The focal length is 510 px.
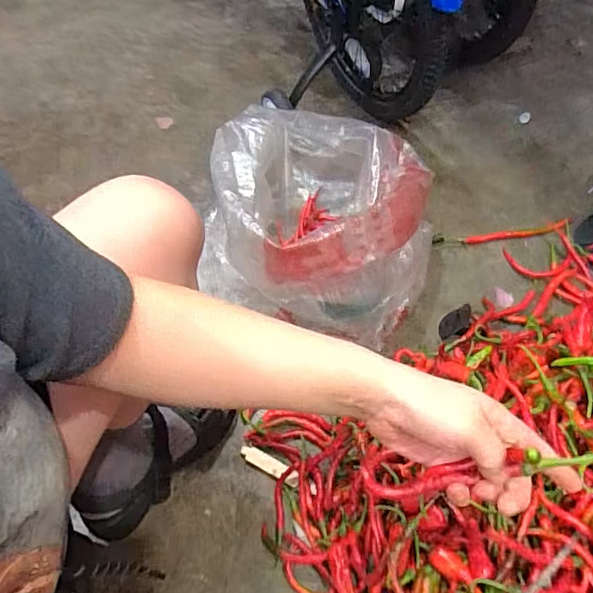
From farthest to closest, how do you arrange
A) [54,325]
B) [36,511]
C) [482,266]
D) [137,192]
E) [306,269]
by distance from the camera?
1. [482,266]
2. [306,269]
3. [137,192]
4. [54,325]
5. [36,511]

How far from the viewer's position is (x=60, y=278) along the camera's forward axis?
0.852ft

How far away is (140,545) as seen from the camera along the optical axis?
67.3 cm

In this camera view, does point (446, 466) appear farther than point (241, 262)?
No

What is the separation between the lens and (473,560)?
504 mm

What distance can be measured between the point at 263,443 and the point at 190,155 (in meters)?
0.628

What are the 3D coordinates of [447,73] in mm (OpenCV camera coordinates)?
(327, -481, 1096)

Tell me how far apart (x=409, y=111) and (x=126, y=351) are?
32.94 inches

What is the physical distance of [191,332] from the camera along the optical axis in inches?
13.61

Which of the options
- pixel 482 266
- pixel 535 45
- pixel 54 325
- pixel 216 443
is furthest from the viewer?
pixel 535 45

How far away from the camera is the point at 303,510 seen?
26.17 inches

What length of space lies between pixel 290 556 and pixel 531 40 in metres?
1.186

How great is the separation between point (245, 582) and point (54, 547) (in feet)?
1.567

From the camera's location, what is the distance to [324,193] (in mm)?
934

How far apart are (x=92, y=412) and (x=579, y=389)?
0.504m

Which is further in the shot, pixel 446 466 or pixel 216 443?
pixel 216 443

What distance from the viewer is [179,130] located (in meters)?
1.076

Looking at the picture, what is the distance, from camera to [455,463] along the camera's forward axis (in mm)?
370

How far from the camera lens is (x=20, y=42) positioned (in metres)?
1.313

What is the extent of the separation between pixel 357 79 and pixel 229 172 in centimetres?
47.7

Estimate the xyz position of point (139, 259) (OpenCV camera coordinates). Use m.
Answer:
(-0.124, -0.029, 0.406)

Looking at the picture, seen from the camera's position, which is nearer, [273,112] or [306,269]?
[306,269]

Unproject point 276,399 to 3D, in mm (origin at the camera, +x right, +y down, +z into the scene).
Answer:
(-14, 72, 361)
